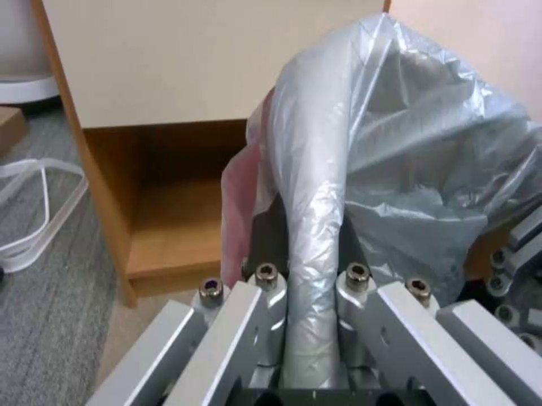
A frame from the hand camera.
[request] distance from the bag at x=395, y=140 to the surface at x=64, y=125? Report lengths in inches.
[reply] Looks like 40.7 inches.
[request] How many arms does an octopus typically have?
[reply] Eight
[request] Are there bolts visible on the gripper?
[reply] Yes
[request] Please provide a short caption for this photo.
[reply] Robotic gripper holding translucent plastic
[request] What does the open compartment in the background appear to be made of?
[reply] Wood or wood-effect board
